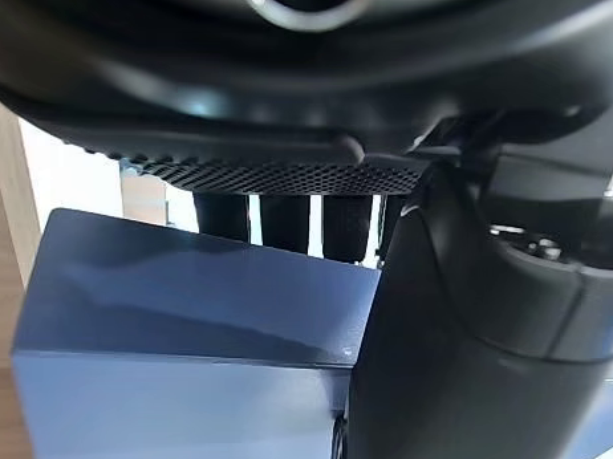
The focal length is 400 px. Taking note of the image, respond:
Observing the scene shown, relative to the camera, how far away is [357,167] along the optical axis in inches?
3.41

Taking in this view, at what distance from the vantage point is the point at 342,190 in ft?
0.315

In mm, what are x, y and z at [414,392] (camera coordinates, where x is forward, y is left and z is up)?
(62, -17, -26)

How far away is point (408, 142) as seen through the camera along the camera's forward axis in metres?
0.061

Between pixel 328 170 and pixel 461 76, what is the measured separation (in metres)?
0.038

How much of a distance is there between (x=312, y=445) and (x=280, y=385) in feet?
0.090

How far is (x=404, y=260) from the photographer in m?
0.064

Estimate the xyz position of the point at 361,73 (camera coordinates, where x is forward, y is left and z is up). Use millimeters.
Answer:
(49, -7, 18)

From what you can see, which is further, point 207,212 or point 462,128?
point 207,212

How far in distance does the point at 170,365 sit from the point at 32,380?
0.090ft

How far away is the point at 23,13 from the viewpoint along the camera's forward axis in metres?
0.050

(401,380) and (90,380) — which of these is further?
(90,380)

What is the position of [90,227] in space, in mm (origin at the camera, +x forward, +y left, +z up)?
(102, 53, 0)

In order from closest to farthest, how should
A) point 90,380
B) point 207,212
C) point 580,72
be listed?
point 580,72 → point 90,380 → point 207,212

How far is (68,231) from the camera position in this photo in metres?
0.100

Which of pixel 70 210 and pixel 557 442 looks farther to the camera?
pixel 70 210

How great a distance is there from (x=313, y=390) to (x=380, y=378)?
30 mm

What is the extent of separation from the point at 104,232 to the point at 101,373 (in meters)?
0.035

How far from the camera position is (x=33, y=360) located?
0.080m

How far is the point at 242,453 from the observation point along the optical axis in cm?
10.6

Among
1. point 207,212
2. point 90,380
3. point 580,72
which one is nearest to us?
point 580,72

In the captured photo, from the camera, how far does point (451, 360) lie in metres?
0.056

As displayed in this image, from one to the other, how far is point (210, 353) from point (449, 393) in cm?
5.3
